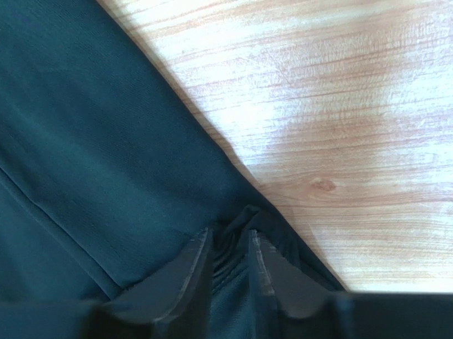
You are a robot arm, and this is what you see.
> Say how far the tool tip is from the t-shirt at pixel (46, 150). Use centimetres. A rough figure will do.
11
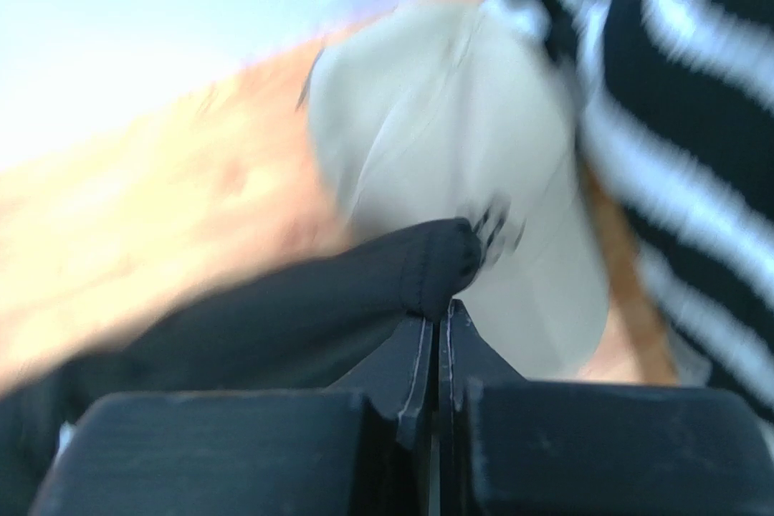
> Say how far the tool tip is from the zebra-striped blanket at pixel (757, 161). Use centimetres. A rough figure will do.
17
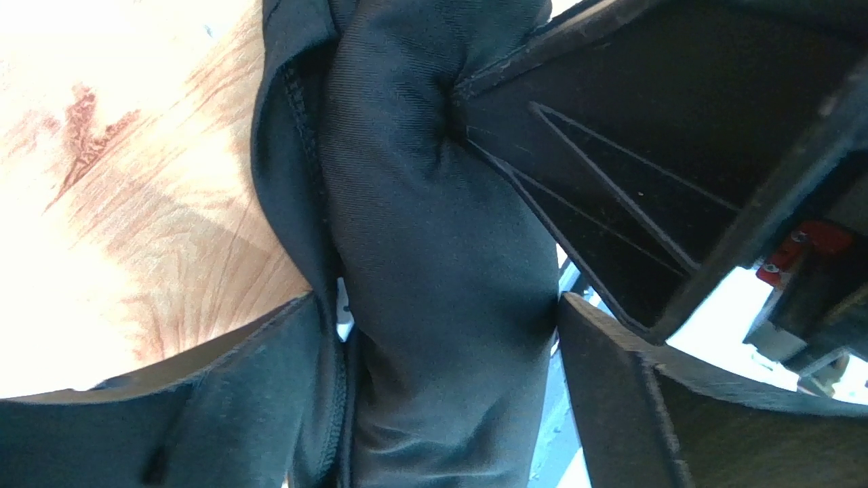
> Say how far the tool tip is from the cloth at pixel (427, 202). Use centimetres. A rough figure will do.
5
